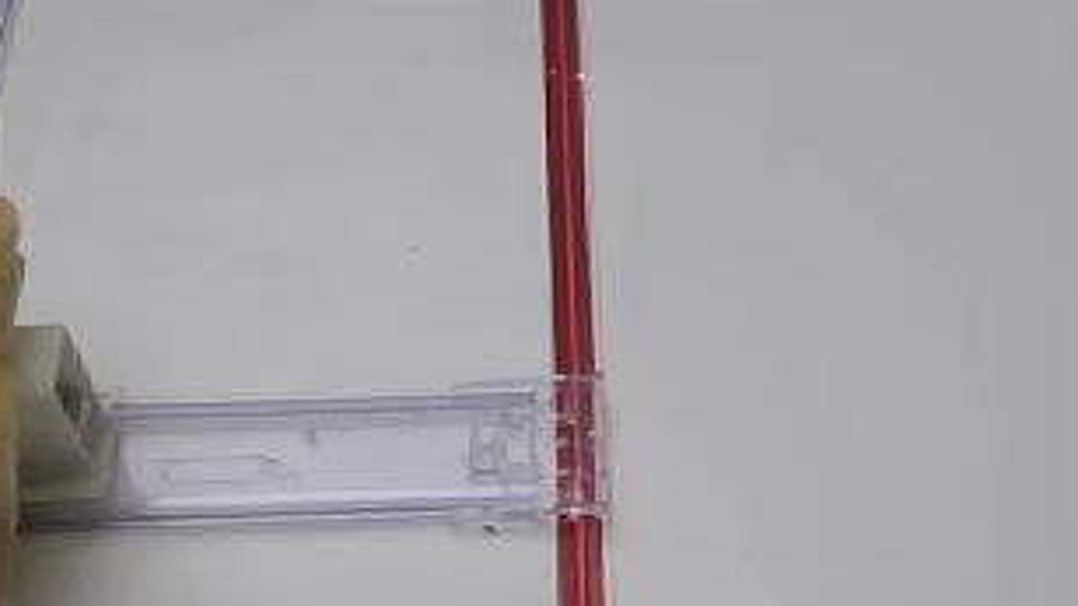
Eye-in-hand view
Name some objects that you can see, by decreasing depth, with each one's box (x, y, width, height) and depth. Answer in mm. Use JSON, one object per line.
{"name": "clear plastic dispenser rail", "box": [21, 378, 581, 154], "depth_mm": 404}
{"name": "white plastic block", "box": [10, 326, 102, 175], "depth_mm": 375}

